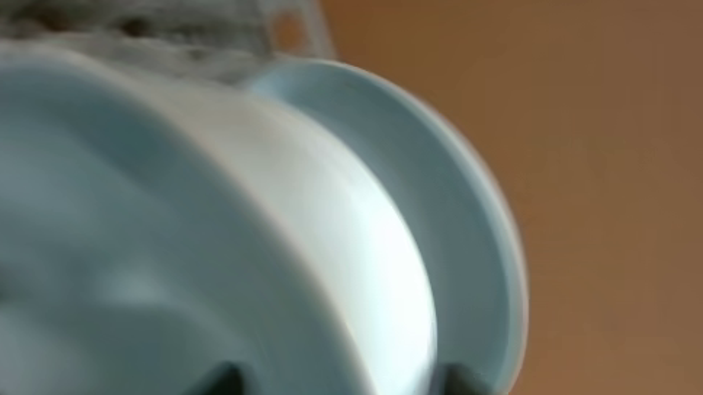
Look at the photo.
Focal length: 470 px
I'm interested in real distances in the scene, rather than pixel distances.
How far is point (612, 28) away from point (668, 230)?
Roughly 7.4 in in a straight line.
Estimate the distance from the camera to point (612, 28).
Looks like 16.3 in.
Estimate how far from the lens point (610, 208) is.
About 17.1 in.
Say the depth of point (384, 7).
17.5 in.
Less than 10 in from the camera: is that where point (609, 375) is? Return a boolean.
false
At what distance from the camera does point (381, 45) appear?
Approximately 17.7 in.
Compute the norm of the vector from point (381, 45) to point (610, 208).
It comes to 10.2 in.
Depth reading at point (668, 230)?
Its depth is about 16.9 in.
